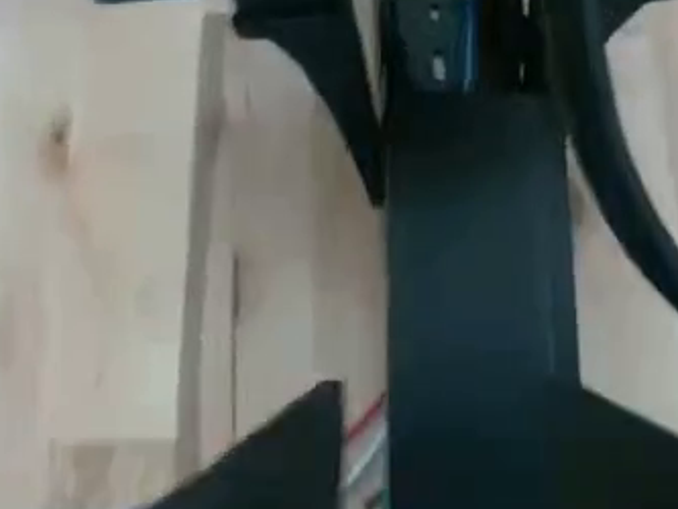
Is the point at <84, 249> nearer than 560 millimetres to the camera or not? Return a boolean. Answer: True
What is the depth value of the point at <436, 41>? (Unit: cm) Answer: 18.8 centimetres.
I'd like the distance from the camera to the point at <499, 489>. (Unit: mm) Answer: 158 millimetres.
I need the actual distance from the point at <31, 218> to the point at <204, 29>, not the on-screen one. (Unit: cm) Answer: 9.8 centimetres.
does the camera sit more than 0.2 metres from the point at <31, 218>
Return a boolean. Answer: True
